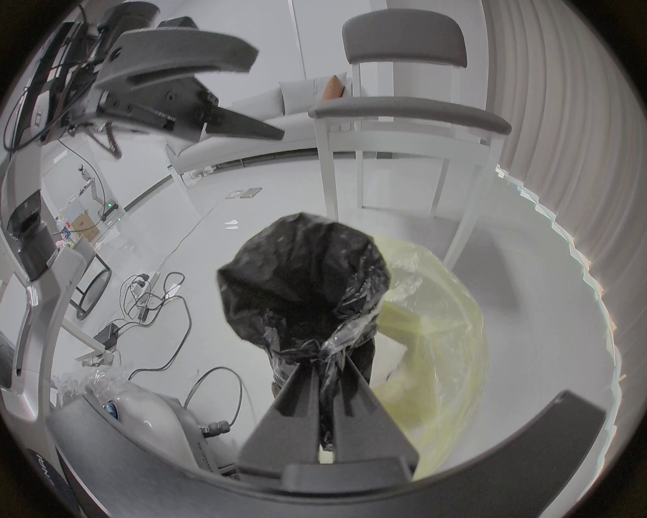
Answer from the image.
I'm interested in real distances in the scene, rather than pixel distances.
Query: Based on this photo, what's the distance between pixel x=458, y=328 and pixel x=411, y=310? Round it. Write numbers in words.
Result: Six centimetres
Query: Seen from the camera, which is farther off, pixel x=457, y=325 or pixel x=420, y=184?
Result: Pixel x=420, y=184
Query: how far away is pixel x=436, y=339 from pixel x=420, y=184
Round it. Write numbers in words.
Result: One hundred three centimetres
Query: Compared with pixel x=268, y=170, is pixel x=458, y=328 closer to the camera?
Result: Yep
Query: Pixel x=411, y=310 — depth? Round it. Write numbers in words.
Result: Twenty-one centimetres
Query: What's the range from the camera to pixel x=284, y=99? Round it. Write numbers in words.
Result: One hundred forty centimetres
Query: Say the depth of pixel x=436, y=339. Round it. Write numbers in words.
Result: Eighteen centimetres
